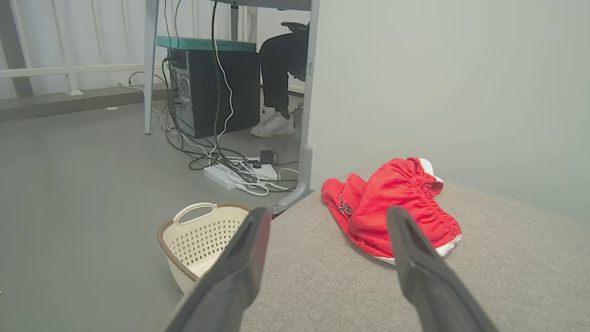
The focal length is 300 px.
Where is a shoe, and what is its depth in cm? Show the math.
Location: (279, 125)
Endpoints: (252, 127), (294, 122)
Apparent size = sqrt((294 - 252)**2 + (127 - 122)**2) = 42 px
Physical size ~ 28.3 cm
Distance = focal length * physical size / apparent size = 300 * 28.3 / 42 = 202.1 cm
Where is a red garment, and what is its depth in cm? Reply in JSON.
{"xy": [403, 185], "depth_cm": 37.9}
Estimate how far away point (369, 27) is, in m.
0.80
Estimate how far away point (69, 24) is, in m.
1.87
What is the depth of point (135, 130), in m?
1.76
